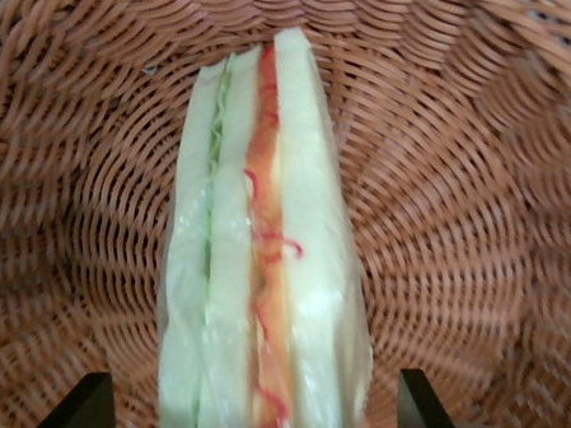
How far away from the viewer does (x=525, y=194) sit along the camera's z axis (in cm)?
20.0

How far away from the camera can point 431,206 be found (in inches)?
8.13

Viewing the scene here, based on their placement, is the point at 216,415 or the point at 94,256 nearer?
the point at 216,415

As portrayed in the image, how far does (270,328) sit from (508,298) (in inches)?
5.37

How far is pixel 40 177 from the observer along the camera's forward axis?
8.73 inches

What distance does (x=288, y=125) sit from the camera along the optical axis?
0.514ft

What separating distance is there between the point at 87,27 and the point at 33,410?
0.573ft

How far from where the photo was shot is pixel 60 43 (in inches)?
7.20

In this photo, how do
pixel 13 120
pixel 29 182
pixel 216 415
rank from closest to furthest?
1. pixel 216 415
2. pixel 13 120
3. pixel 29 182

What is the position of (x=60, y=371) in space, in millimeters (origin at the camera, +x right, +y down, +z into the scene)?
(-110, 77, 248)

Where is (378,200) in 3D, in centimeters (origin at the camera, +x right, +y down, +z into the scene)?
(4.0, -0.6, 21.1)

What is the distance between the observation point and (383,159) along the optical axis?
8.00 inches

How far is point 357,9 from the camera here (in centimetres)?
17.9

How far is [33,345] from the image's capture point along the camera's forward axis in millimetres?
240

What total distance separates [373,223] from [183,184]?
8.7 cm

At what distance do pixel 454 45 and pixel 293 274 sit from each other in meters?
0.10

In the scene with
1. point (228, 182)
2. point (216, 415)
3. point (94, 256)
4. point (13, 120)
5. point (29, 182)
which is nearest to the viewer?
point (216, 415)

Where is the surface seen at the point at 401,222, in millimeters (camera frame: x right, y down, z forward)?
(51, 4, 212)

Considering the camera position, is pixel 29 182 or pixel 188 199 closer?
pixel 188 199

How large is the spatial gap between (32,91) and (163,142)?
52 mm

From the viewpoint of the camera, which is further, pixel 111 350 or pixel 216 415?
pixel 111 350

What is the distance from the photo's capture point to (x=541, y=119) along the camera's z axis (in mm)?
171

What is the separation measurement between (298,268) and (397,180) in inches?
3.45
